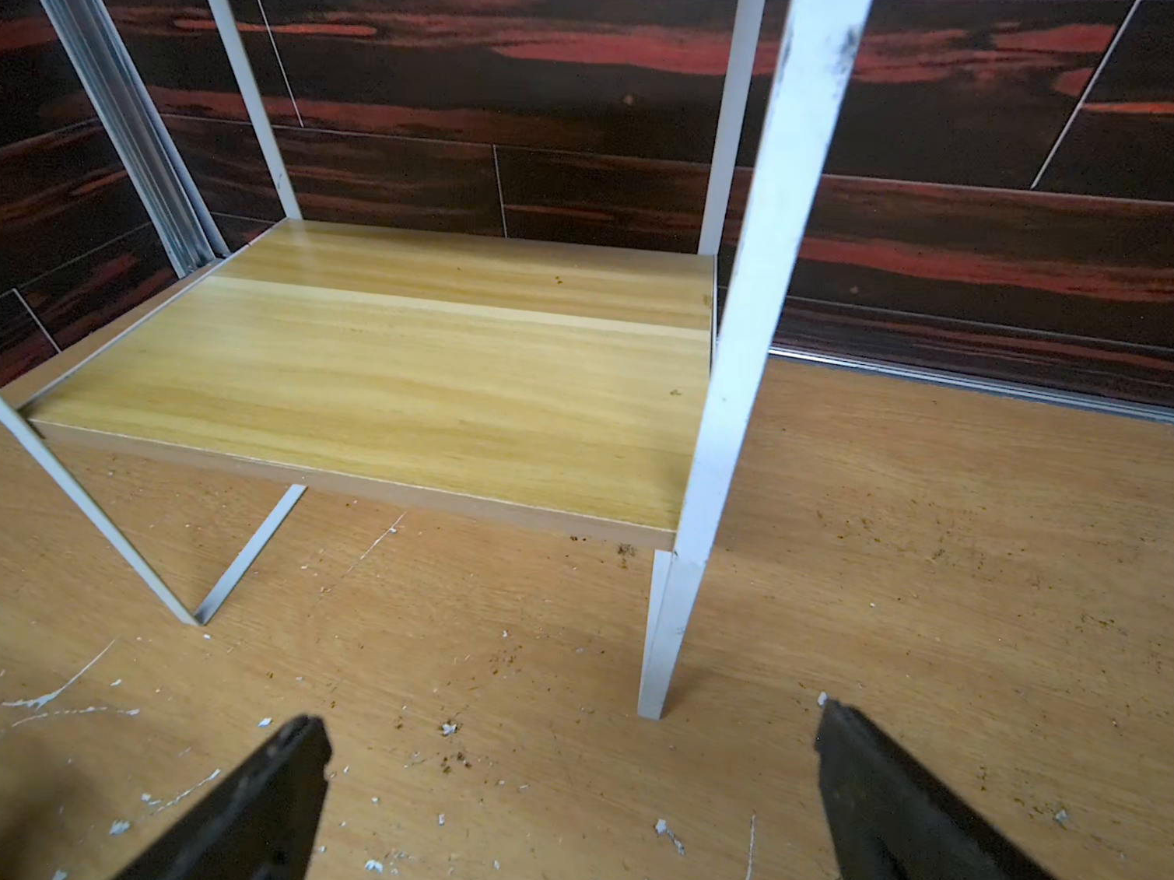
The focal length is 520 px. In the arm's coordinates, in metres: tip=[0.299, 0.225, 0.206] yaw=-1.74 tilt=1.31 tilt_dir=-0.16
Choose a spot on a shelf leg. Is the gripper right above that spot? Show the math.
Shelf leg: pixel (765, 240)
Spot straight below the gripper: below the picture
Error right in the picture ≈ 0.043 m
Error up in the picture ≈ 0.070 m
Picture right, in the arm's axes = (cos(yaw), sin(yaw)) = (cos(-1.74), sin(-1.74)) = (-0.168, -0.986)
Picture up, in the arm's axes = (-sin(yaw), cos(yaw)) = (0.986, -0.168)
Move = error right · picture right + error up · picture up = 0.043 · (-0.168, -0.986) + 0.070 · (0.986, -0.168) = (0.062, -0.054) m
Target = tip + move = (0.299, 0.225) + (0.062, -0.054) = (0.361, 0.171) m
Distance to move = √(0.062² + (-0.054)²) = 0.082 m
Lined up (within 0.02 m)? 0.082 ≥ 0.02, so no
